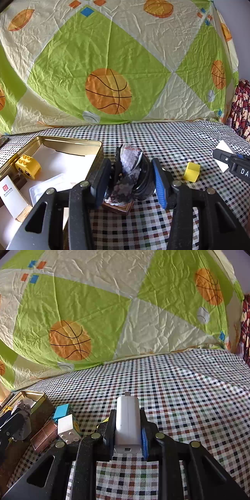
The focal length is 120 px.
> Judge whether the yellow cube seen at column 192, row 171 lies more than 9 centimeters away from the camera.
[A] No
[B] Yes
[B] Yes
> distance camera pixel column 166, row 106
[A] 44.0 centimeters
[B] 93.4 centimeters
[A] 44.0 centimeters
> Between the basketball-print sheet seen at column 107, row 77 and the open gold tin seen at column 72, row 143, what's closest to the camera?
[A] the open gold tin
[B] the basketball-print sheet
[A] the open gold tin
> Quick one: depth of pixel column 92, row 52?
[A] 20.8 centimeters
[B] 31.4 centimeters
[B] 31.4 centimeters
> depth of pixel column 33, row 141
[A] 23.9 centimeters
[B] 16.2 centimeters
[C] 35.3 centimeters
[A] 23.9 centimeters
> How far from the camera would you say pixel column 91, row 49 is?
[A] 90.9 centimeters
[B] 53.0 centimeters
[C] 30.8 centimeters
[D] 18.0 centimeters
[C] 30.8 centimeters
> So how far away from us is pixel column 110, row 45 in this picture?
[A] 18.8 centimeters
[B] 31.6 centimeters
[B] 31.6 centimeters
